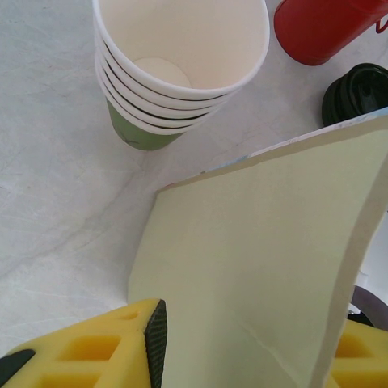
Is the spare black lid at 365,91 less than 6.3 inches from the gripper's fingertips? Nope.
